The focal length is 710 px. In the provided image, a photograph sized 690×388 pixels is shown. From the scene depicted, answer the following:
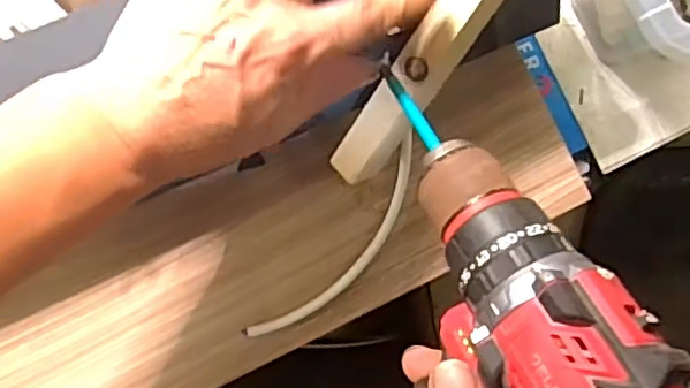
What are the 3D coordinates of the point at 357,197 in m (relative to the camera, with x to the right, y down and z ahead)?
(0.009, 0.002, 0.463)

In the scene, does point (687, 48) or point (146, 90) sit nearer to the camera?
point (146, 90)

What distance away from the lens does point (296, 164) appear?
0.461 m

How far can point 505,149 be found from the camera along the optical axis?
0.469 meters

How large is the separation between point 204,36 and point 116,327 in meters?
0.238

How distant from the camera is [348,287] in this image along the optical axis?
0.460 meters

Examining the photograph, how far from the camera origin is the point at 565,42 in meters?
0.508

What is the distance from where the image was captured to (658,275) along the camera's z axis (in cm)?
120.2

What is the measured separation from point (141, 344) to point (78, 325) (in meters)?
0.040

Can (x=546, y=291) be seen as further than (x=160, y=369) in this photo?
No

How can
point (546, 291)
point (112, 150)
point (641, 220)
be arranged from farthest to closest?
point (641, 220), point (112, 150), point (546, 291)

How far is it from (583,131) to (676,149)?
2.417ft

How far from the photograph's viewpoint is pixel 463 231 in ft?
0.945

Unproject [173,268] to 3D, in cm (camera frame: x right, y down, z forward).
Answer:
(-10.7, 4.6, 46.0)

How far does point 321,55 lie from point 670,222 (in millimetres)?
1038

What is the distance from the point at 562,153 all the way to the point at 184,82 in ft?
0.909

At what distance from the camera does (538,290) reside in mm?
256

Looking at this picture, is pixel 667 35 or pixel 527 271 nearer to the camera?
pixel 527 271

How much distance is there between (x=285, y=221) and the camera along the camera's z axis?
18.23 inches

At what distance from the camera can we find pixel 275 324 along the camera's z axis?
18.01 inches

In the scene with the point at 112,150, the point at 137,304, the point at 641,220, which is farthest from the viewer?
the point at 641,220

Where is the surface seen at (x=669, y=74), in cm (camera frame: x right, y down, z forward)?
(24.6, -9.0, 51.6)

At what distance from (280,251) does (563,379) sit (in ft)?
0.819
